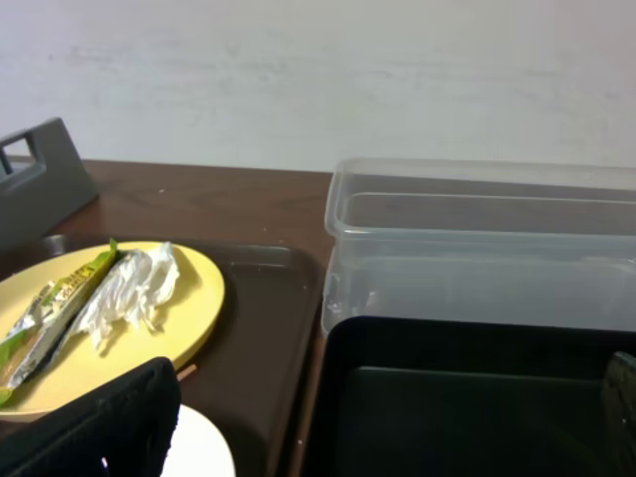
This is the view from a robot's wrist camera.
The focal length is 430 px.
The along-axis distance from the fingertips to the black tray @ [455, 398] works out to 15 cm.
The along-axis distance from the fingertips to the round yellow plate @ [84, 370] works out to 16 cm.
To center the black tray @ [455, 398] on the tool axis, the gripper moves 5 cm to the right and 15 cm down.
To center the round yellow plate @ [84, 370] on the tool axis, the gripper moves 21 cm to the left and 13 cm down.
